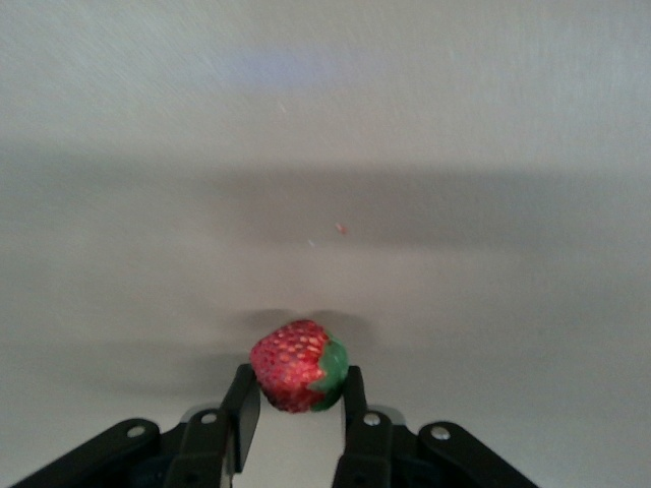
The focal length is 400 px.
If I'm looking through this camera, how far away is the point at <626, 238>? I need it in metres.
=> 0.16 m
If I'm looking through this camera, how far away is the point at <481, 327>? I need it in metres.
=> 0.17 m
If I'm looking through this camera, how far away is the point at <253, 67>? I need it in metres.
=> 0.14 m
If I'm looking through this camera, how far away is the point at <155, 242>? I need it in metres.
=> 0.15 m
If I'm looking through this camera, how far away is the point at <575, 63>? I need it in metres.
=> 0.14 m
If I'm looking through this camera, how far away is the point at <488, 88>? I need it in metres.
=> 0.14 m
